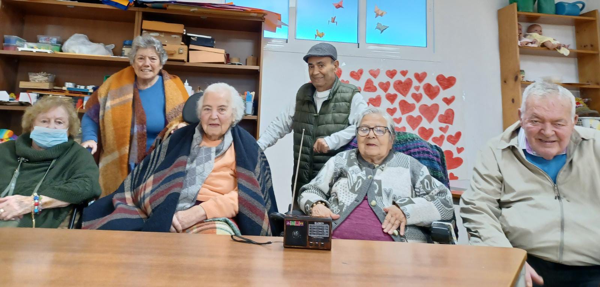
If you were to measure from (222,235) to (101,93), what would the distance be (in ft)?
5.74

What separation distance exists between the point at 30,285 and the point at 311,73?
6.84ft

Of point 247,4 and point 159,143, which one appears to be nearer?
point 159,143

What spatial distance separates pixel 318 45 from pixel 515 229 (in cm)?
157

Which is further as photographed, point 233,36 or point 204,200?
point 233,36

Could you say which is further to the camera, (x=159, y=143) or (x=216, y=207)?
(x=159, y=143)

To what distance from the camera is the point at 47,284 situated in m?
0.77

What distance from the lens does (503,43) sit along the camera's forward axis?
4.17 meters

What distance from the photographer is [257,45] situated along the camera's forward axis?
3.72 metres

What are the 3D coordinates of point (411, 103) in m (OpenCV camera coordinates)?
(1.12, -0.40, 4.00)

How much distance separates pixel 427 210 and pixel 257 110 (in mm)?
1943

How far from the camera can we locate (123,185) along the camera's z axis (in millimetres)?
1955

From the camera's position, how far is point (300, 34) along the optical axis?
3.95 m

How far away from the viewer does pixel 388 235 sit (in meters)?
1.78

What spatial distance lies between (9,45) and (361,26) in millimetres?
3113

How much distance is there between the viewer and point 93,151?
2285 mm

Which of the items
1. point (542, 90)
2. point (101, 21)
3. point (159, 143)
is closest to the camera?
point (542, 90)

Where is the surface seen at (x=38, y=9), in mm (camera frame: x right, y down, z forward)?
(-2232, -1144, 3404)

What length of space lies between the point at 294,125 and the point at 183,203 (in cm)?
113

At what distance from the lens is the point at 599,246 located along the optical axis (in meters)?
1.54

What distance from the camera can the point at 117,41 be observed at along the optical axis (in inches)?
142

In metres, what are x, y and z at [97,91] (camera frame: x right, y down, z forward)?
(-1.33, -0.34, 2.62)

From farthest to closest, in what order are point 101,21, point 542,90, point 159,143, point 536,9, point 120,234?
1. point 536,9
2. point 101,21
3. point 159,143
4. point 542,90
5. point 120,234
